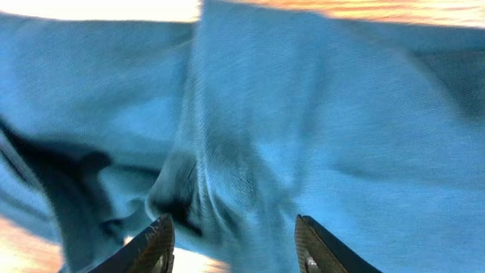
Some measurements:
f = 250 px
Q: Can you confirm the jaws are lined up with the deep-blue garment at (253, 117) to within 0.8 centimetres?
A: no
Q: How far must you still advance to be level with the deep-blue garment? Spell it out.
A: eight centimetres
